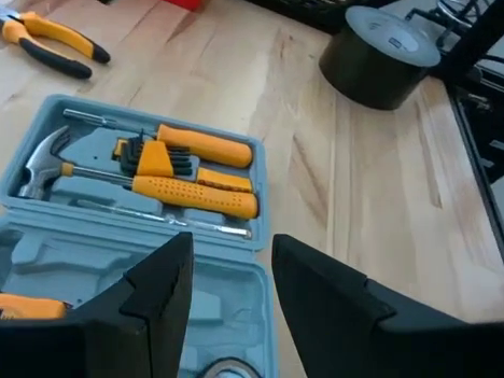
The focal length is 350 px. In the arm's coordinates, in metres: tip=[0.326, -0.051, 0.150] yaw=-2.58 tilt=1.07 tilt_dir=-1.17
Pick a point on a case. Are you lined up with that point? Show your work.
Case: pixel (55, 250)
Spot straight below the gripper: (157, 364)
Gap right in the picture ≈ -0.078 m
Gap up in the picture ≈ 0.061 m
Picture right, in the arm's axes = (cos(yaw), sin(yaw)) = (cos(-2.58), sin(-2.58)) = (-0.846, -0.533)
Picture up, in the arm's axes = (-sin(yaw), cos(yaw)) = (0.533, -0.846)
Move = gap right × picture right + gap up × picture up = -0.078 × (-0.846, -0.533) + 0.061 × (0.533, -0.846) = (0.099, -0.010) m
Goal = tip + move = (0.326, -0.051) + (0.099, -0.010) = (0.425, -0.061) m
Length of the move = √(0.099² + (-0.010)²) = 0.100 m
Lined up (within 0.02 m)? 0.100 ≥ 0.02, so no
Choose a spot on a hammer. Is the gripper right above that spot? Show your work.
Hammer: pixel (179, 193)
Spot straight below the gripper: (157, 364)
Gap right in the picture ≈ 0.002 m
Gap up in the picture ≈ 0.121 m
Picture right, in the arm's axes = (cos(yaw), sin(yaw)) = (cos(-2.58), sin(-2.58)) = (-0.846, -0.533)
Picture up, in the arm's axes = (-sin(yaw), cos(yaw)) = (0.533, -0.846)
Move = gap right × picture right + gap up × picture up = 0.002 × (-0.846, -0.533) + 0.121 × (0.533, -0.846) = (0.063, -0.103) m
Goal = tip + move = (0.326, -0.051) + (0.063, -0.103) = (0.389, -0.154) m
Length of the move = √(0.063² + (-0.103)²) = 0.121 m
Lined up (within 0.02 m)? 0.121 ≥ 0.02, so no
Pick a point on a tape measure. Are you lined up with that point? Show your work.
Tape measure: pixel (0, 306)
Spot straight below the gripper: (157, 364)
Gap right in the picture ≈ -0.095 m
Gap up in the picture ≈ 0.017 m
Picture right, in the arm's axes = (cos(yaw), sin(yaw)) = (cos(-2.58), sin(-2.58)) = (-0.846, -0.533)
Picture up, in the arm's axes = (-sin(yaw), cos(yaw)) = (0.533, -0.846)
Move = gap right × picture right + gap up × picture up = -0.095 × (-0.846, -0.533) + 0.017 × (0.533, -0.846) = (0.089, 0.036) m
Goal = tip + move = (0.326, -0.051) + (0.089, 0.036) = (0.415, -0.015) m
Length of the move = √(0.089² + 0.036²) = 0.096 m
Lined up (within 0.02 m)? 0.096 ≥ 0.02, so no
